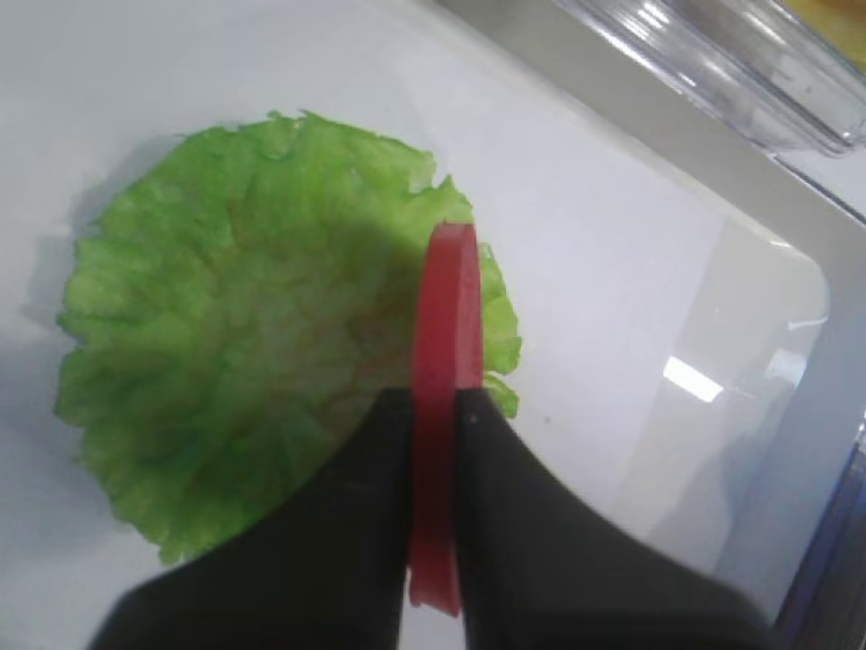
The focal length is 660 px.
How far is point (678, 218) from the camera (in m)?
0.232
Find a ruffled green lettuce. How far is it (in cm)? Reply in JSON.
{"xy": [230, 366], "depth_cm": 17.0}
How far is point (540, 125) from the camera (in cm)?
21.6
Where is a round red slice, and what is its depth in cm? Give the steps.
Location: (447, 305)
Endpoints: (434, 607), (455, 223)
Size in pixels = √((455 − 434)² + (607 − 223)²) = 385 px
Actual size ≈ 7.3 cm
Distance from the camera = focal length × actual size / size in pixels = 660 × 7.3 / 385 = 12.5 cm
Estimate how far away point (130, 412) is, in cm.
16.4
